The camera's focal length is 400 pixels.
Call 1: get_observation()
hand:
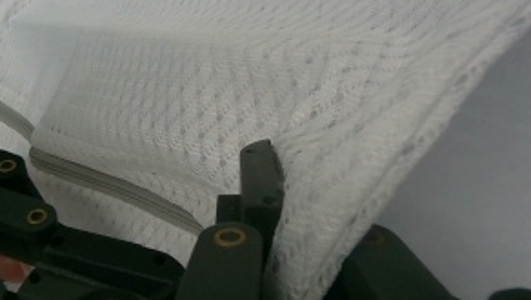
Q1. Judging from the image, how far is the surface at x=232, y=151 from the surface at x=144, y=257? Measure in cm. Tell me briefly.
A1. They're about 6.8 centimetres apart.

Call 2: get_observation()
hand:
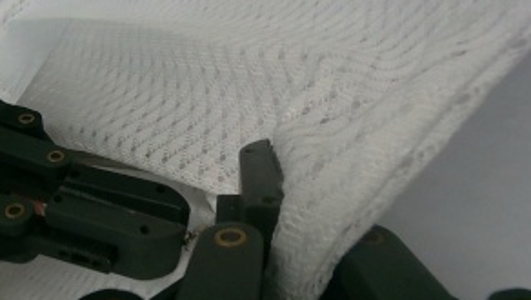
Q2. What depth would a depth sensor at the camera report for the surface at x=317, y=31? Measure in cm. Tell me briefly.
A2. 14.6 centimetres, roughly.

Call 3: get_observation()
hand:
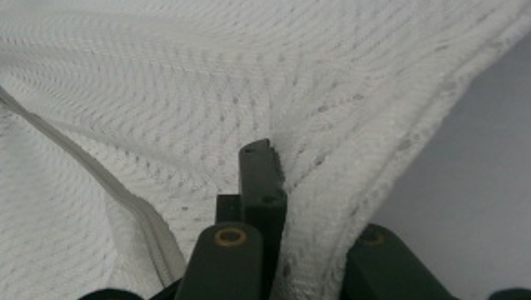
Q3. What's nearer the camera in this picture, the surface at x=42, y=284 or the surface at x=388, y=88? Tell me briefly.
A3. The closer one is the surface at x=388, y=88.

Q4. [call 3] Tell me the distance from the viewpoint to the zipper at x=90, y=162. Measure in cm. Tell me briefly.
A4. I'd say 18.9 centimetres.

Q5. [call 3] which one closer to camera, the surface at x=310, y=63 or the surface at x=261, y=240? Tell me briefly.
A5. The surface at x=261, y=240 is nearer.

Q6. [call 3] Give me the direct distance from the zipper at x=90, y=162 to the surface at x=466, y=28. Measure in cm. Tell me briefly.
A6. I'd say 16.7 centimetres.

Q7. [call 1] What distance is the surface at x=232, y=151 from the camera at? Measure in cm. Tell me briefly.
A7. Somewhere near 14.5 centimetres.

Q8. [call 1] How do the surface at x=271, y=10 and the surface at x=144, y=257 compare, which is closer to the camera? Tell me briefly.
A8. Going with the surface at x=144, y=257.

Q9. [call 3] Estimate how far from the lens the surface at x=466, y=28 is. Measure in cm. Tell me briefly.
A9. It's roughly 9.3 centimetres from the lens.

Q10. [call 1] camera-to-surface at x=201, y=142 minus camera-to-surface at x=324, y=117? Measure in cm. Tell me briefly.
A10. It's 4.7 centimetres farther away.

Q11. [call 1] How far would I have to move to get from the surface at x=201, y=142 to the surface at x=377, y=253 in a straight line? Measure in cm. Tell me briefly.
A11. Around 10.2 centimetres.

